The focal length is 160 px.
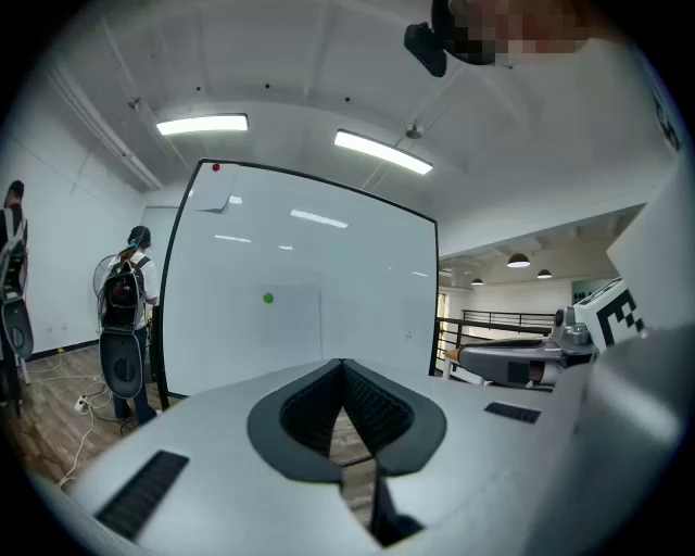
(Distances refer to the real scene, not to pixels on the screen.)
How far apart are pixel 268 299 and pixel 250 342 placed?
157 mm

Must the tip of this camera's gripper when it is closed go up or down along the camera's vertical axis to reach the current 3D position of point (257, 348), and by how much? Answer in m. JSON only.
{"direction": "down", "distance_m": 0.175}

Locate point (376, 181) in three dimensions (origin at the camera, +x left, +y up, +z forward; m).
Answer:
(-0.526, 1.756, 2.690)

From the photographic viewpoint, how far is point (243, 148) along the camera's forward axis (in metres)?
2.016

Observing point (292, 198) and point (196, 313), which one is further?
point (292, 198)

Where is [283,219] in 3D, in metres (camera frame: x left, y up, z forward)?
(0.225, 0.210, 0.543)

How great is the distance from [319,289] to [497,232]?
316.9cm

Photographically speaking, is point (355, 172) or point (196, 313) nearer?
point (196, 313)

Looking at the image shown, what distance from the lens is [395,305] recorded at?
2.284 feet

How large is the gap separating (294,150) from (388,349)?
9.897 ft

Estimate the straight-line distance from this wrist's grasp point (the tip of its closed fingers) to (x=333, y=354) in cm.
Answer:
51.8

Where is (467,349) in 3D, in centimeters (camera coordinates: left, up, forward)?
(-11.3, -6.6, 12.7)

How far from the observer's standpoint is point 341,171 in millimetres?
2604

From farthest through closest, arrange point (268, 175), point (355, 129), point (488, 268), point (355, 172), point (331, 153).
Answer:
point (488, 268) → point (355, 172) → point (331, 153) → point (355, 129) → point (268, 175)

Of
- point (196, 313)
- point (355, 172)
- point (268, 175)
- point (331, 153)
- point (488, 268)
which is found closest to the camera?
point (196, 313)

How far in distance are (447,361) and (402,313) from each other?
4.632 feet

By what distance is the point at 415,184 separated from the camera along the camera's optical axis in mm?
2593

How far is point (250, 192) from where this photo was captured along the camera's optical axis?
502mm

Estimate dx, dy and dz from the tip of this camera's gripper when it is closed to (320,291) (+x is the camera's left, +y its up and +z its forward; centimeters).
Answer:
(10.1, 0.7, 46.5)

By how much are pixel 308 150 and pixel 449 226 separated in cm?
299.7

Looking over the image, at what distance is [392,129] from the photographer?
158.5cm

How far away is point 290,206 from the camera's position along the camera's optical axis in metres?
0.556

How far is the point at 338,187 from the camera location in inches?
25.14

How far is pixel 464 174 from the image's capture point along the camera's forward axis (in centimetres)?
216.0

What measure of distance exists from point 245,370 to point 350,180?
319.5 cm

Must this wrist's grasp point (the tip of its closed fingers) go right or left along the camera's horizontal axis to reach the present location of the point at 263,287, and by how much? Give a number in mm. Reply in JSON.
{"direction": "left", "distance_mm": 282}
